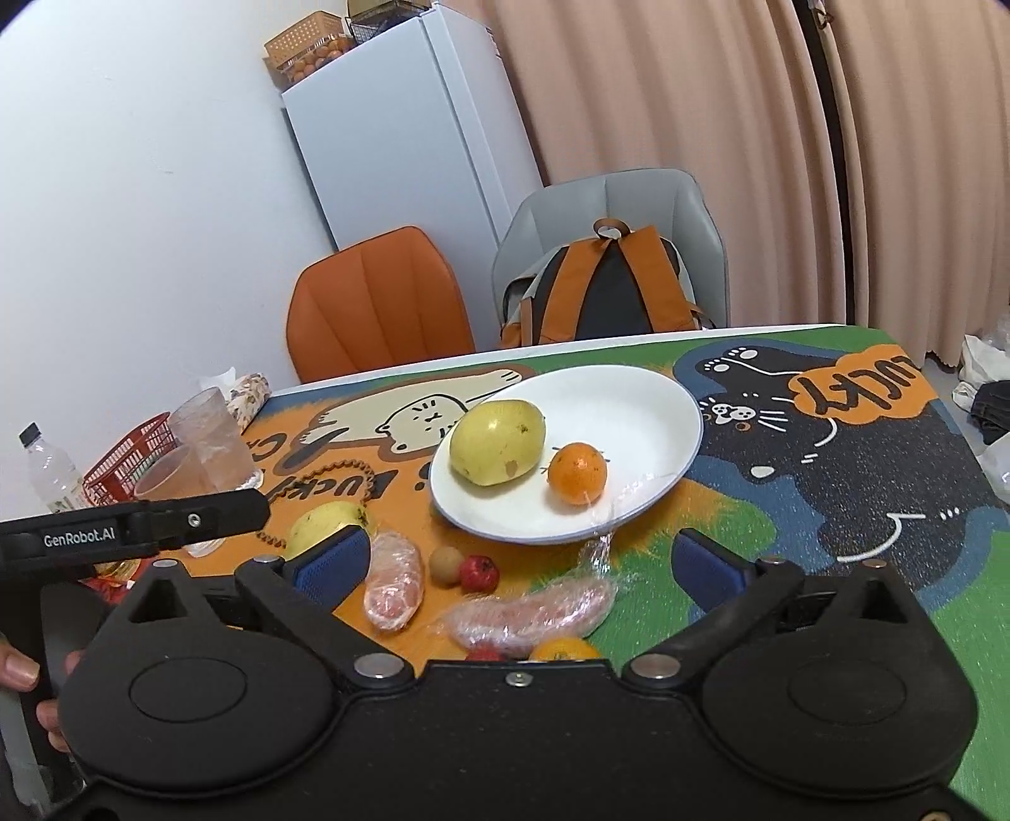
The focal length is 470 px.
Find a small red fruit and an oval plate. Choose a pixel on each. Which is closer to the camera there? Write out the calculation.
Small red fruit: pixel (478, 574), depth ≈ 28.2 cm
Oval plate: pixel (639, 417), depth ≈ 37.6 cm
Depths: 28.2 < 37.6
Answer: small red fruit
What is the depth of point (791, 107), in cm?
100.5
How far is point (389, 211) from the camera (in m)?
1.15
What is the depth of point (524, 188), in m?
1.23
